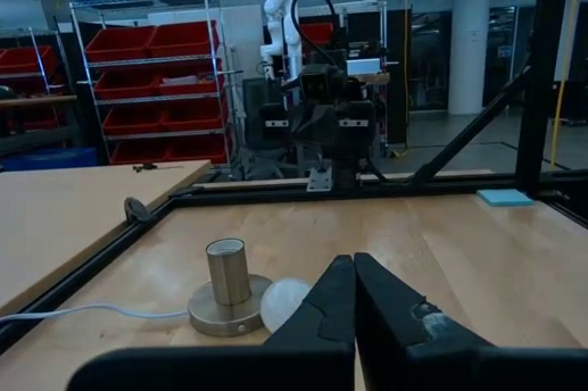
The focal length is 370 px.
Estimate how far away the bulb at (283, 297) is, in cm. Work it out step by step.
Actual size: about 5.5 cm
Opposite edges: (262, 318), (301, 280)
Size in pixels = sqrt((301 - 262)^2 + (318 - 280)^2) = 54 px
Distance = focal length * actual size / size in pixels = 370 * 5.5 / 54 = 37.7 cm
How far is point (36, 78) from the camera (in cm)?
384.0
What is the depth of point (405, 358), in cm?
6.1
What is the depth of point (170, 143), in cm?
371.5
